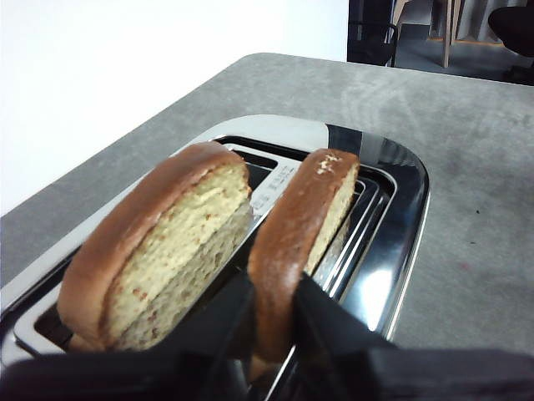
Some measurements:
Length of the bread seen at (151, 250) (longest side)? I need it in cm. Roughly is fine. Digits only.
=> 10
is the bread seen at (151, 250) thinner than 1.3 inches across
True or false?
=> False.
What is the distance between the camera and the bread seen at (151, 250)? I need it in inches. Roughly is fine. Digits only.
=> 6
